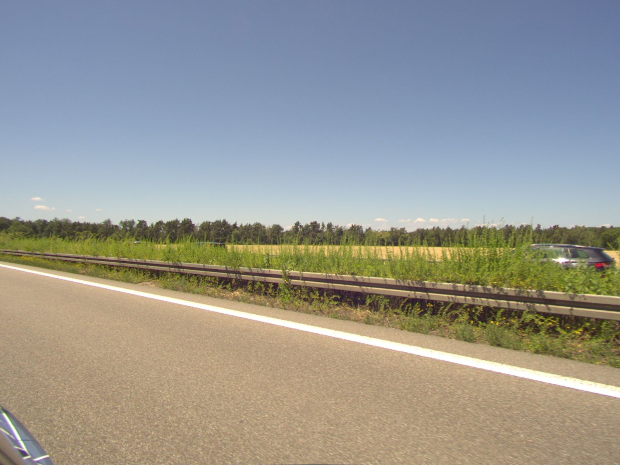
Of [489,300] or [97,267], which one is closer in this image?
[489,300]

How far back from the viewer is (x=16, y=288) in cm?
1154

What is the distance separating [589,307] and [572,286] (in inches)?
17.4

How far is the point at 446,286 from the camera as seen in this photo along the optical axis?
6.19 metres

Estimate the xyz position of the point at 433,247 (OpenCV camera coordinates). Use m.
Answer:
(2.22, 0.25, 6.93)

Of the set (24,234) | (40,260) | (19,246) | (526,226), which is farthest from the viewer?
(24,234)

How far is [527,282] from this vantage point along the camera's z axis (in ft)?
17.6

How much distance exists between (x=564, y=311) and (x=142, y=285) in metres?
11.1

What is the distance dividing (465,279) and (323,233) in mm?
3668

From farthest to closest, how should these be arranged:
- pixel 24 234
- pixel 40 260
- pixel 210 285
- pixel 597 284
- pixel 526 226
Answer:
1. pixel 24 234
2. pixel 40 260
3. pixel 210 285
4. pixel 526 226
5. pixel 597 284

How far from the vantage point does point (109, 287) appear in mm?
11638

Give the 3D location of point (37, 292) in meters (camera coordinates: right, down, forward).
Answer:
(-7.52, 1.60, 10.84)

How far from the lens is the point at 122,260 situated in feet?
47.4

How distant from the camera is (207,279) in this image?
1166 cm

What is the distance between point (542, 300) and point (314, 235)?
506 centimetres

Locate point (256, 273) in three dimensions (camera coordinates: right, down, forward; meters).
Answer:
(-1.28, 0.97, 9.38)

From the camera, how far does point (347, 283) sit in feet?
24.9

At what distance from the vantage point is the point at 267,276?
30.0 ft

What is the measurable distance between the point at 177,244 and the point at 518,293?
1062 cm

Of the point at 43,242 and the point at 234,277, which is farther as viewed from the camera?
the point at 43,242

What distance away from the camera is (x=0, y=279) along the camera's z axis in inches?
561

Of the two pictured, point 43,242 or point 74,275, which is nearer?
point 74,275

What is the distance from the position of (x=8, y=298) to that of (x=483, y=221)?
1099cm
